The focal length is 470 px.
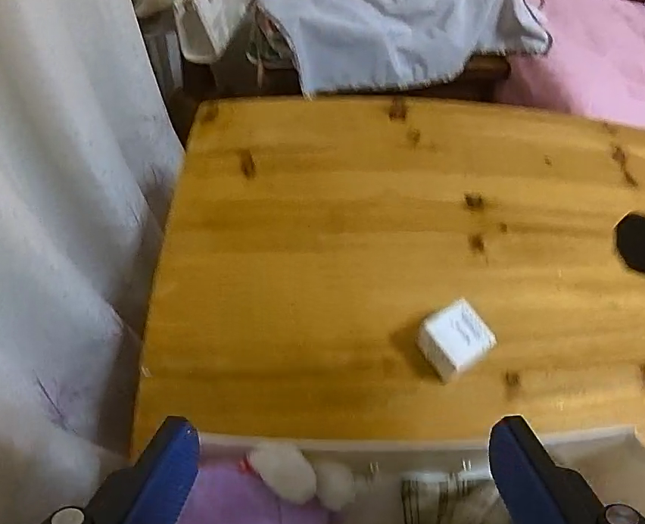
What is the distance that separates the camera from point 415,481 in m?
0.250

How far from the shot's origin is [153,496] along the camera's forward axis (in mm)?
79

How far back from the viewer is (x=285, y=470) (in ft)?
0.767

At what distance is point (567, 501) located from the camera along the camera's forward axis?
2.76 inches

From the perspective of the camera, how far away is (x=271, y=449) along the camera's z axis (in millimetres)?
232

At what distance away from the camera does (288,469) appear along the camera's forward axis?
0.767 feet
